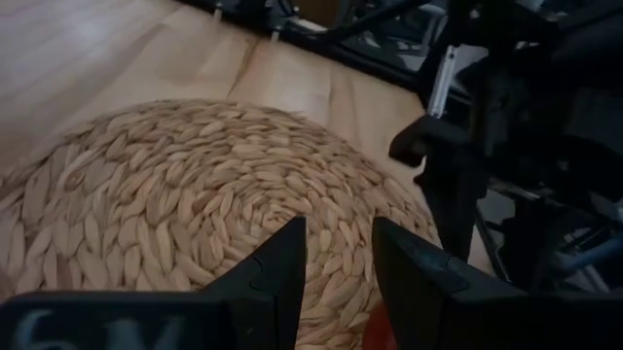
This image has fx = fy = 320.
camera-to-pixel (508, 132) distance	243 millimeters
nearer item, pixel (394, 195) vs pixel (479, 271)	pixel (479, 271)
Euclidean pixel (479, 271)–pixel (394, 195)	298 millimeters
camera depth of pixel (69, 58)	343 millimeters
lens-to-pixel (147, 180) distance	254 millimeters
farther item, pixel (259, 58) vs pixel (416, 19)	pixel (416, 19)
